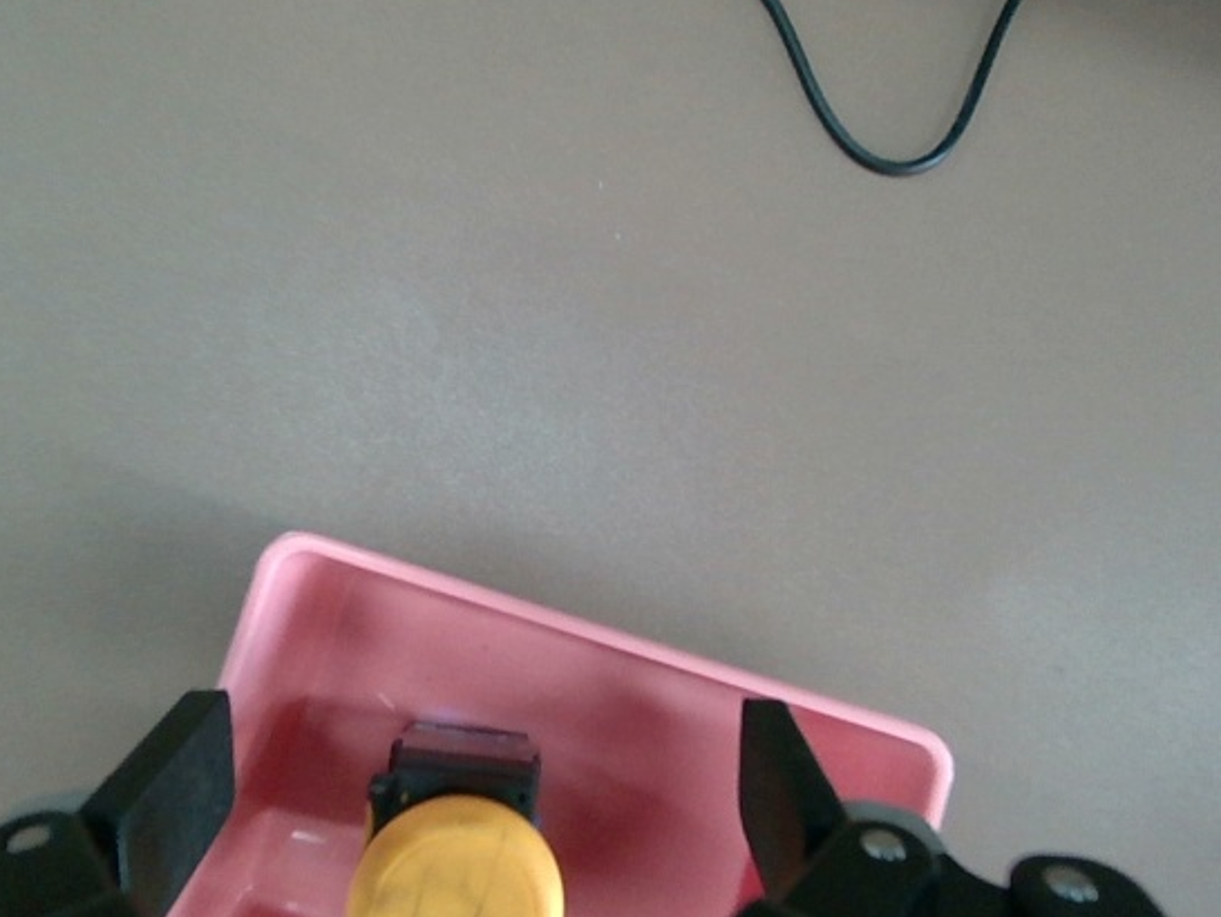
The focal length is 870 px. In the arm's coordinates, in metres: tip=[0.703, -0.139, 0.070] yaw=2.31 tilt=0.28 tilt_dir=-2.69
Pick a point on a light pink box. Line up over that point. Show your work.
Light pink box: at (591, 681)
Going straight down, the gripper lands at: (488, 664)
Gap right in the image ≈ 0.028 m
Gap up in the image ≈ -0.005 m
Image right, in the arm's axes = (cos(yaw), sin(yaw)) = (cos(2.31), sin(2.31)) = (-0.674, 0.739)
Image up, in the arm's axes = (-sin(yaw), cos(yaw)) = (-0.739, -0.674)
Move = gap right × image right + gap up × image up = 0.028 × (-0.674, 0.739) + (-0.005) × (-0.739, -0.674) = (-0.015, 0.024) m
Target = tip + move = (0.703, -0.139) + (-0.015, 0.024) = (0.688, -0.115) m
Distance to move = √((-0.015)² + 0.024²) = 0.028 m
Lined up before the move (within 0.02 m)? 0.028 ≥ 0.02, so no
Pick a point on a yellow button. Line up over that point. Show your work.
Yellow button: at (452, 895)
Going straight down, the gripper lands at: (488, 664)
Gap right in the image ≈ -0.008 m
Gap up in the image ≈ -0.028 m
Image right, in the arm's axes = (cos(yaw), sin(yaw)) = (cos(2.31), sin(2.31)) = (-0.674, 0.739)
Image up, in the arm's axes = (-sin(yaw), cos(yaw)) = (-0.739, -0.674)
Move = gap right × image right + gap up × image up = -0.008 × (-0.674, 0.739) + (-0.028) × (-0.739, -0.674) = (0.026, 0.013) m
Target = tip + move = (0.703, -0.139) + (0.026, 0.013) = (0.729, -0.126) m
Distance to move = √(0.026² + 0.013²) = 0.029 m
Lined up before the move (within 0.02 m)? 0.029 ≥ 0.02, so no
